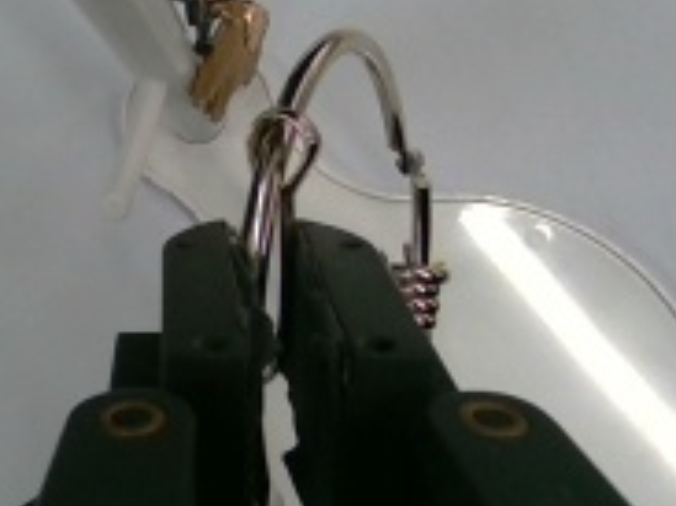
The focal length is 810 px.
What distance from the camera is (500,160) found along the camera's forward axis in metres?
0.298

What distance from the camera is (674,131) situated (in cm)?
29.8

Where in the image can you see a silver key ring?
(338,134)

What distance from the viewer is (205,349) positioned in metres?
0.082

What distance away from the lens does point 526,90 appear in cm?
30.0

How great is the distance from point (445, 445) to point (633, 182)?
0.801ft

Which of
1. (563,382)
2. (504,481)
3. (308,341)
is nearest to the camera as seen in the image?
(504,481)

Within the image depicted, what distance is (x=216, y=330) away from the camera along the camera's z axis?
84 mm

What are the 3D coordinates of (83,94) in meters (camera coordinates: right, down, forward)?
(-0.100, -0.063, 0.303)

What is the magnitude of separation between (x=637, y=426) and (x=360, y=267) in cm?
21.0

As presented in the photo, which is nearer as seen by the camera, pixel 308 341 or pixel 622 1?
pixel 308 341

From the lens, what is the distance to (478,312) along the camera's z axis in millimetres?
285

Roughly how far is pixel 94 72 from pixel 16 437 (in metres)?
0.145

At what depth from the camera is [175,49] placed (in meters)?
0.208

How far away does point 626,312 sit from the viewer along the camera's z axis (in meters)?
0.288

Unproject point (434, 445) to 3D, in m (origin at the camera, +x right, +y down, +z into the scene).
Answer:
(0.008, 0.017, 0.076)

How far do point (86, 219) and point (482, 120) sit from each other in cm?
15.1

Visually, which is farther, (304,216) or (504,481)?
(304,216)

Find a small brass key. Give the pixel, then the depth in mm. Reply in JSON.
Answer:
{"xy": [227, 49], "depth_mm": 230}
